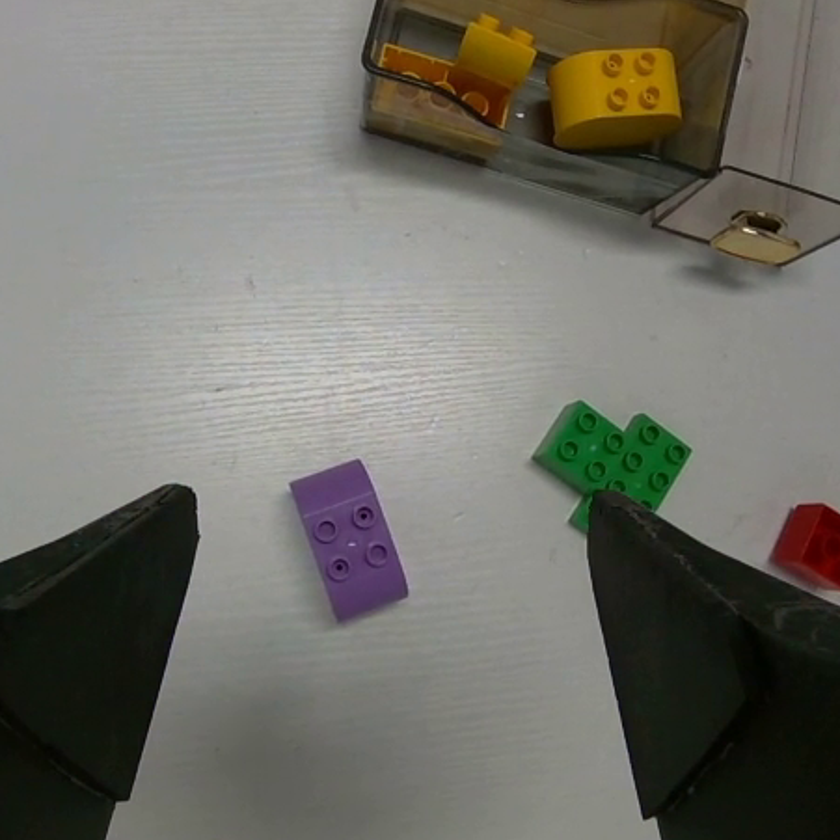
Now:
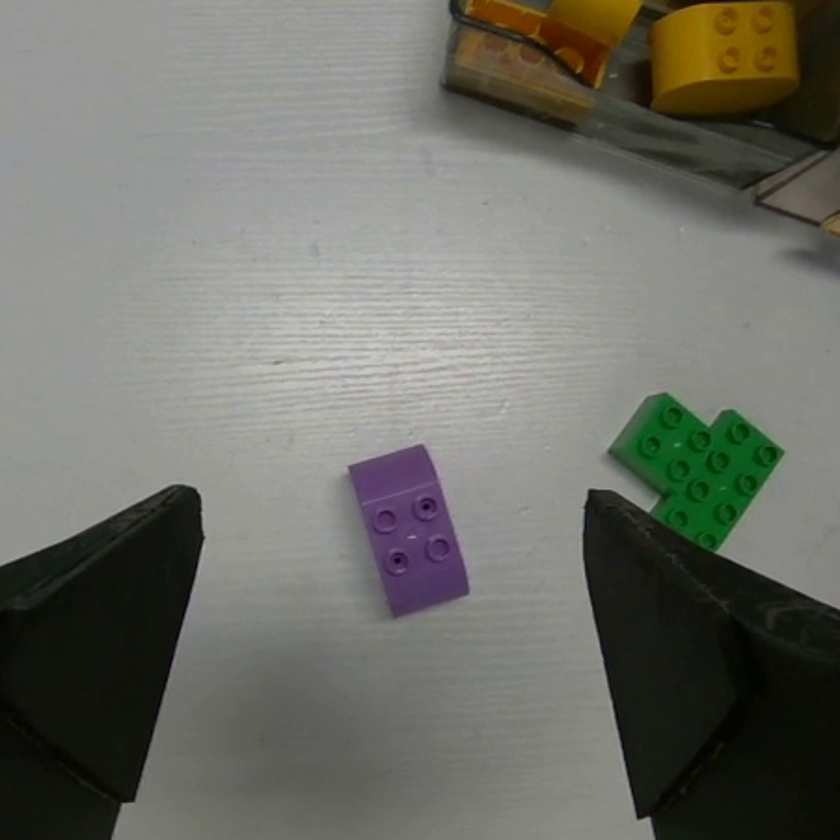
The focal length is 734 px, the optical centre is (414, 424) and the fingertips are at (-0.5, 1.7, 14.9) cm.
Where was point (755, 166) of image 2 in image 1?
[649, 193]
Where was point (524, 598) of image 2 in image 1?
[460, 599]
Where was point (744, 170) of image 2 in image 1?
[640, 197]
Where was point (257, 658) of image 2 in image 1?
[210, 670]
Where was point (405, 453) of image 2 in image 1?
[342, 468]
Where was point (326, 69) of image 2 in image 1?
[254, 116]
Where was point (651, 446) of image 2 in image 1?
[570, 450]
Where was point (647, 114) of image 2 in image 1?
[548, 150]
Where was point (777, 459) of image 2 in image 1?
[685, 456]
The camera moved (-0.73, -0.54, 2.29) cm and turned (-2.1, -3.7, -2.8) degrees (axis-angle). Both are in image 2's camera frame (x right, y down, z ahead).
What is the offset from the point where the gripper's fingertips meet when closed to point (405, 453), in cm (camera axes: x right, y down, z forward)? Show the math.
Match in image 1: (342, 468)
Lens distortion: small, but the shift is too small to rely on once the turn is undone
Depth by eye ≈ 28.6 cm
Right of the camera = (x - centre x) × depth / focal length = (405 - 414) × 28.6 / 734 = -0.4 cm
Down from the camera = (y - centre y) × depth / focal length = (453 - 424) × 28.6 / 734 = 1.1 cm
Offset = (right, down, depth) - fingertips = (-0.4, 1.1, 28.6) - (-0.5, 1.7, 14.9) = (0.1, -0.6, 13.7) cm
Is that point where the fingertips would close? no
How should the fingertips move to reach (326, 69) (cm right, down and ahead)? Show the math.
Match in image 1: (254, 116)
Lens distortion: small
With the camera's turn undone = (254, 116) rotated by (2.1, 3.7, 2.8) degrees = (317, 81)
Parallax in y = 81 - 69 = 12 px
Pixels from centre = 81 - 424 = -343 px
Depth = (focal length × move down - pixels from centre × move ahead) / parallax = (734 × (-0.54) - (-343) × 2.29) / 12 = (-396.36 - (-785.47)) / 12 = 389.11 / 12 = 32.4 cm
Right of the camera = (x - centre x) × depth / focal length = (326 - 414) × 32.4 / 734 = -3.9 cm
Down from the camera = (y - centre y) × depth / focal length = (69 - 424) × 32.4 / 734 = -15.7 cm
Offset = (right, down, depth) - fingertips = (-3.9, -15.7, 32.4) - (-0.5, 1.7, 14.9) = (-3.4, -17.4, 17.5) cm
Is that point where the fingertips would close? no
